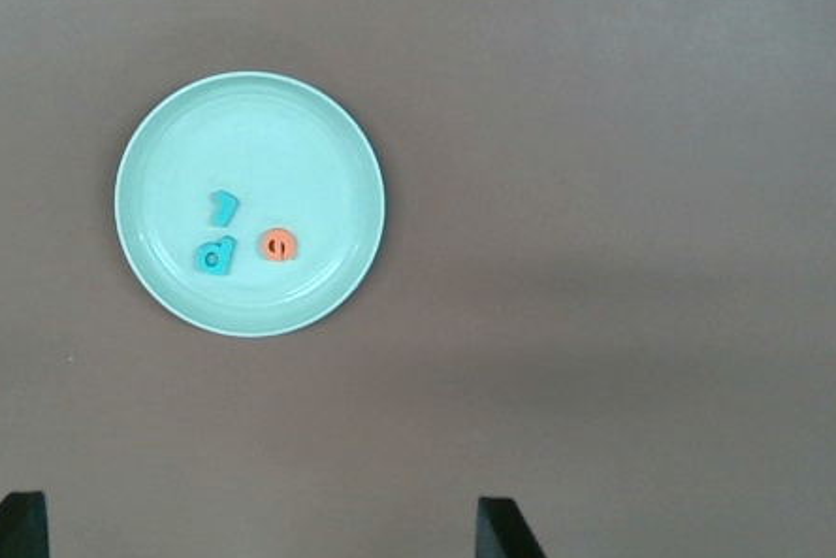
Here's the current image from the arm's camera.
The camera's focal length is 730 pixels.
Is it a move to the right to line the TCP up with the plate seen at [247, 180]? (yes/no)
no
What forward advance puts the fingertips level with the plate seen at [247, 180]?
399 millimeters
